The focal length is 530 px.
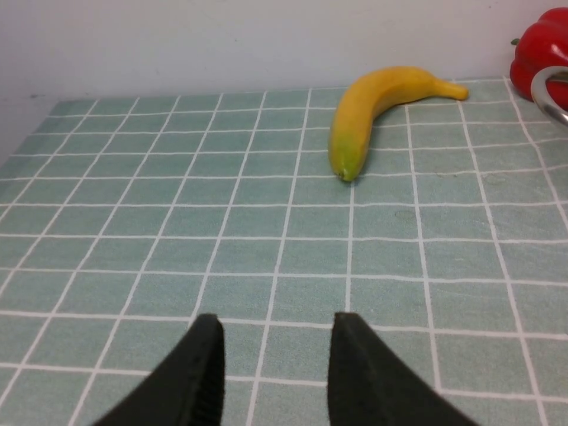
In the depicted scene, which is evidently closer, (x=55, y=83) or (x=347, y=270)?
(x=347, y=270)

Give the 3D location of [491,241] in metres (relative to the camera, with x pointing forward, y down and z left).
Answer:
(0.352, 0.019, -0.134)

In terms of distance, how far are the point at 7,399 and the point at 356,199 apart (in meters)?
0.259

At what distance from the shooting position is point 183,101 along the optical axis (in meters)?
0.555

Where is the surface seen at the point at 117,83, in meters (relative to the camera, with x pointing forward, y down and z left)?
(0.566, -0.138, 0.177)

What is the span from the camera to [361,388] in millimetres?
89

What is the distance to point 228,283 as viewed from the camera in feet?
1.120

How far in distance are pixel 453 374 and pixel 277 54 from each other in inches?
14.29

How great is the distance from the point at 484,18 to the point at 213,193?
0.969 feet

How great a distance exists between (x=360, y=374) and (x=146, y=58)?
0.516 metres

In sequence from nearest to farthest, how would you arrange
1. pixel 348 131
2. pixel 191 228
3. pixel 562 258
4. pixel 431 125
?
pixel 562 258 < pixel 191 228 < pixel 348 131 < pixel 431 125

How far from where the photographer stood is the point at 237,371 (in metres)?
0.288

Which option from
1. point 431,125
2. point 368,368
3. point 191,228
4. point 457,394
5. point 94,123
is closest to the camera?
point 368,368

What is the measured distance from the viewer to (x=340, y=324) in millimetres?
109

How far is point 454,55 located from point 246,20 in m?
0.201

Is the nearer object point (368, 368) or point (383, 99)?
point (368, 368)

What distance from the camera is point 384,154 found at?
444 millimetres

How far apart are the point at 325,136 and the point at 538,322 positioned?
242mm

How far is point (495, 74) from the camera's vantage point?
1.740ft

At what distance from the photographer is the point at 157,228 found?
1.290 feet

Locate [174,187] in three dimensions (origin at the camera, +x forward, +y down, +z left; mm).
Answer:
(433, -21, 89)

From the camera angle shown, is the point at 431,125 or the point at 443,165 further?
the point at 431,125

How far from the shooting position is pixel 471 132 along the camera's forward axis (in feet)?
1.504
